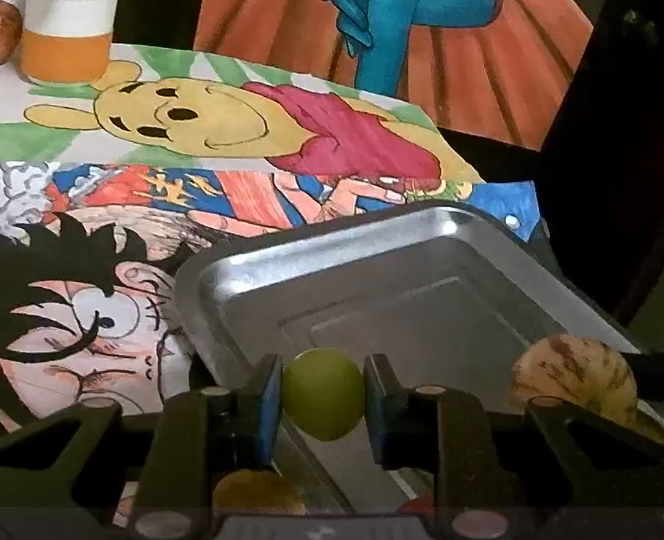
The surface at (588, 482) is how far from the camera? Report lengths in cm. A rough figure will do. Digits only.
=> 7
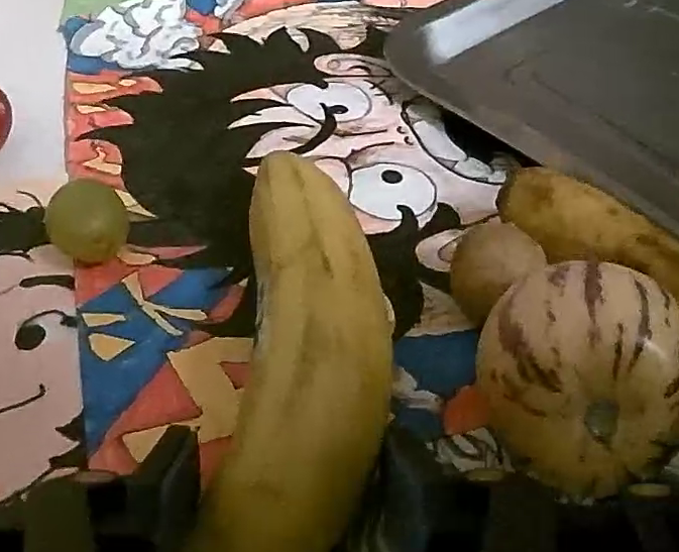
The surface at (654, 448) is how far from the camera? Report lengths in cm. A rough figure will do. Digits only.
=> 14
